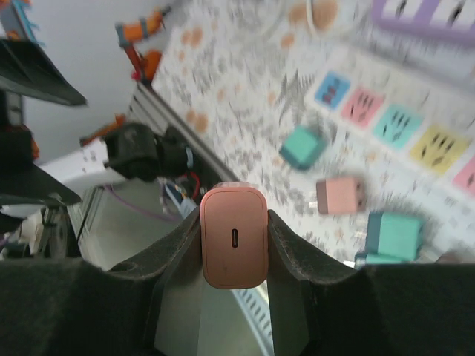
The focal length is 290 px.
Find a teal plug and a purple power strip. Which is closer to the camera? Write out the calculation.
Teal plug: at (302, 147), depth: about 35.6 cm
Purple power strip: at (447, 20), depth: about 25.6 cm
Depths: 25.6 < 35.6
Answer: purple power strip
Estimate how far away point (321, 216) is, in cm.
36.0
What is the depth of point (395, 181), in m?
0.30
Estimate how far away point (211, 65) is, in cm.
53.8
